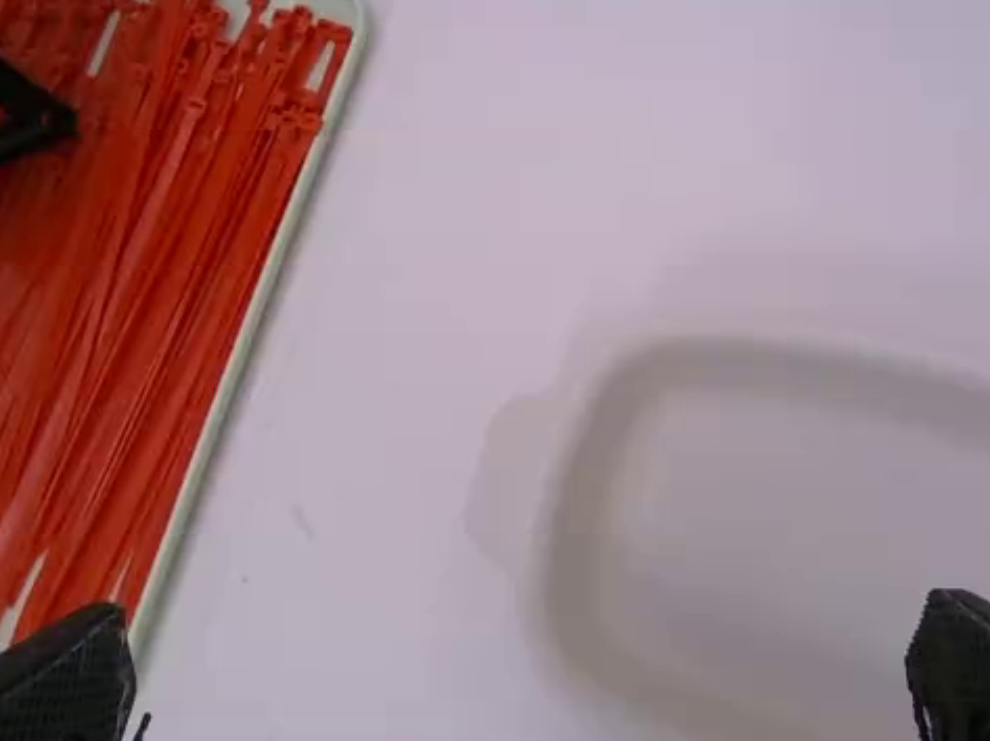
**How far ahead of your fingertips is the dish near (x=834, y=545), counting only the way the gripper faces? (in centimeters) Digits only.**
16.1

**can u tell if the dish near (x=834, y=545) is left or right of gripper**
right

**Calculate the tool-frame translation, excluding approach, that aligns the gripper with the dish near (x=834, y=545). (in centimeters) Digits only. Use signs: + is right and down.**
11.0, 12.0

